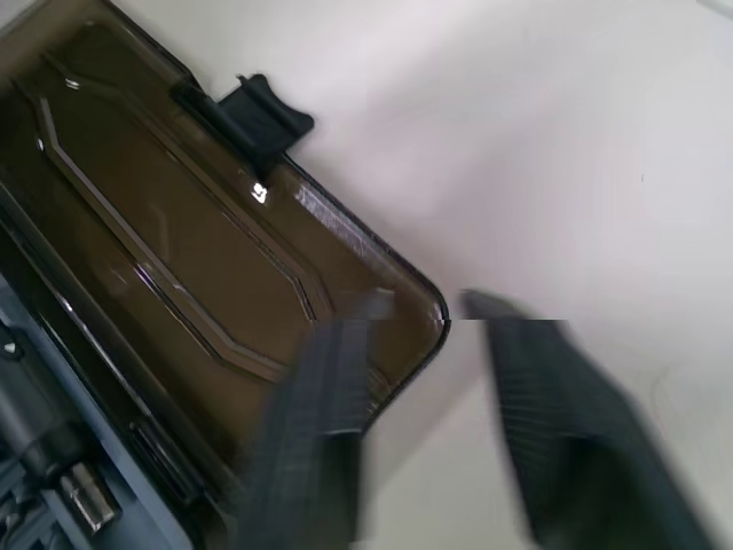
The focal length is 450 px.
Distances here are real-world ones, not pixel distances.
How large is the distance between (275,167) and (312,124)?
1.9 centimetres

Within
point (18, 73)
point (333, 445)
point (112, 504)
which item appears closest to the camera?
point (333, 445)

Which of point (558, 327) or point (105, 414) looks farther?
point (105, 414)

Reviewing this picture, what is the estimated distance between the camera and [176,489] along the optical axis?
4.56 inches

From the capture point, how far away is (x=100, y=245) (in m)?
0.15

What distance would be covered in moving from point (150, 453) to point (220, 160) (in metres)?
0.09

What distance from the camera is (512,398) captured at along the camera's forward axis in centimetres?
7.1

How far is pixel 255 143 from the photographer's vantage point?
0.15 metres

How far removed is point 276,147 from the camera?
14.6 cm

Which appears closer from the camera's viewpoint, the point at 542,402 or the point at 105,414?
the point at 542,402

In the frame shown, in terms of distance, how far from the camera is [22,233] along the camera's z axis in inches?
6.00

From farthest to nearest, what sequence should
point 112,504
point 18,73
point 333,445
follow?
1. point 18,73
2. point 112,504
3. point 333,445

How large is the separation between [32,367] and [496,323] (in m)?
0.13

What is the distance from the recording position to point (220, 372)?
0.13 m

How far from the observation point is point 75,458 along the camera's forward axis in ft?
0.38

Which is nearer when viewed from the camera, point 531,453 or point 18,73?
point 531,453

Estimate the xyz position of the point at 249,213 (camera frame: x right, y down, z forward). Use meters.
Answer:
(-0.035, -0.019, 0.142)

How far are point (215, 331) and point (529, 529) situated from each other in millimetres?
96

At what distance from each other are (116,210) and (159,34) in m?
0.07

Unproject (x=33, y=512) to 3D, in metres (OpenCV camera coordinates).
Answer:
(-0.085, 0.062, 0.116)

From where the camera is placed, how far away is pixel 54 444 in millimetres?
117

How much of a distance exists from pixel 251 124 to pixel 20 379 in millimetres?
102

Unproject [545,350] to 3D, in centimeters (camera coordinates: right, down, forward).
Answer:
(3.0, 1.2, 7.4)
